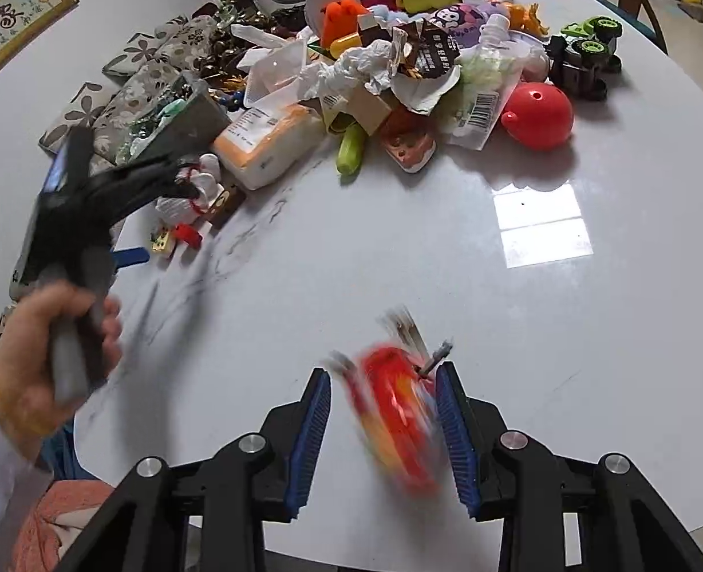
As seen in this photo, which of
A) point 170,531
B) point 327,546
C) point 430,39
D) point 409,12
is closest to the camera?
point 170,531

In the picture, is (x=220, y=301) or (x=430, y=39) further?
(x=220, y=301)

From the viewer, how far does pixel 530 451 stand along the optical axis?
0.068 metres

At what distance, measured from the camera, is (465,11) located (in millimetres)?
228

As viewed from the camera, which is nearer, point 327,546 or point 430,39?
point 327,546

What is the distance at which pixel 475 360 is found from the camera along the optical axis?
0.568 feet

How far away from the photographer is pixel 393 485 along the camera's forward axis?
163mm

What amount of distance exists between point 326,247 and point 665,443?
9.82 inches

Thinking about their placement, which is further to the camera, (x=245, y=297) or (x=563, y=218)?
(x=245, y=297)

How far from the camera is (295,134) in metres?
0.307

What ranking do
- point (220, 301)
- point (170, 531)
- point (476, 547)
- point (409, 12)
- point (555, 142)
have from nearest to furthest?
point (170, 531) < point (476, 547) < point (555, 142) < point (220, 301) < point (409, 12)

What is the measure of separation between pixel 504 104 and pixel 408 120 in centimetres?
7.6

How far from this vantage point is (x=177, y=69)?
174.0 cm

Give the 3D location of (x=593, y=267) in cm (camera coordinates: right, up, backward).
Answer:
(13.3, 1.1, -16.1)

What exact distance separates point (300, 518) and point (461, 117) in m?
0.286

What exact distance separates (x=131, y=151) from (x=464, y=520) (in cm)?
49.8

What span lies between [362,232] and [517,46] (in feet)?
0.594

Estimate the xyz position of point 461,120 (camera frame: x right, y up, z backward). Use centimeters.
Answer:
(7.6, 11.9, -22.2)

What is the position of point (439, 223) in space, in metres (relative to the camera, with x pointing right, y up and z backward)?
(0.056, 0.040, -0.220)

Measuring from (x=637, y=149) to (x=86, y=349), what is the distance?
384 mm

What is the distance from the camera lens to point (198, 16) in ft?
6.317

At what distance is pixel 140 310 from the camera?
1.173 ft

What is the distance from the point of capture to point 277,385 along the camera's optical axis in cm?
22.4
